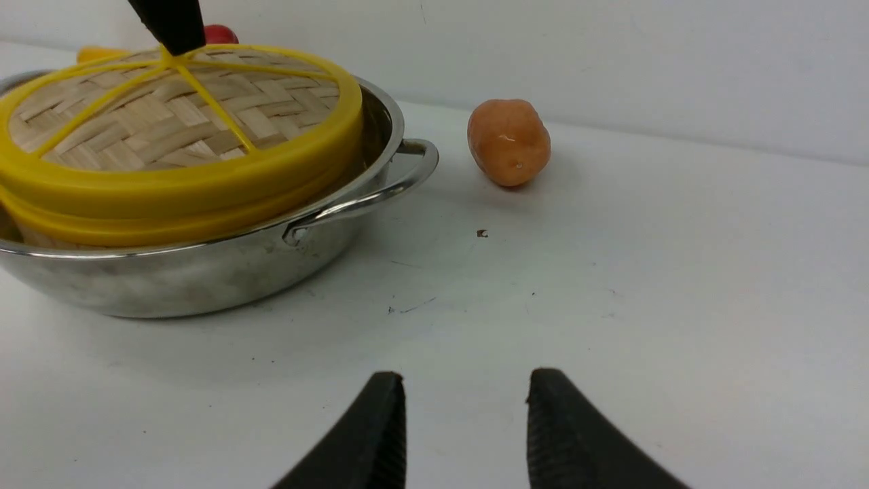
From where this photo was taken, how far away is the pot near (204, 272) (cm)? about 30.1 cm
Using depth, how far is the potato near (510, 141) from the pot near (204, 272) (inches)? about 8.4 in
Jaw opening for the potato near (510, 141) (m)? about 0.053 m
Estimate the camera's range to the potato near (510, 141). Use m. about 0.411 m
